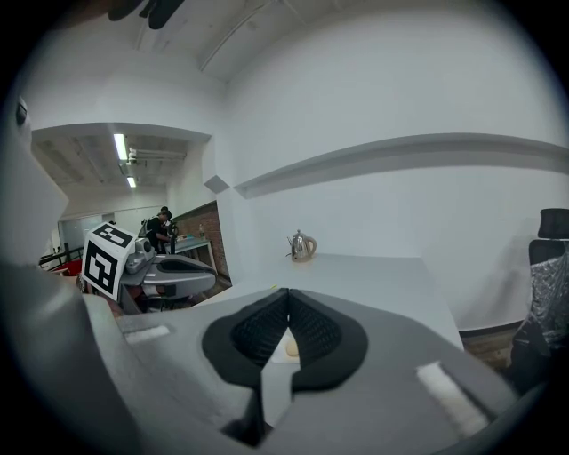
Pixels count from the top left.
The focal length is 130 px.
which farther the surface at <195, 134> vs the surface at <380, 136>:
The surface at <195, 134>
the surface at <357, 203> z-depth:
81.1 centimeters
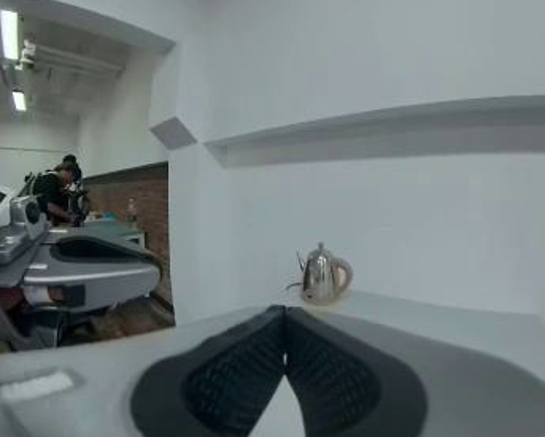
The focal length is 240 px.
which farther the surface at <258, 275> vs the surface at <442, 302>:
The surface at <258, 275>
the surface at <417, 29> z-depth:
55.9 centimeters
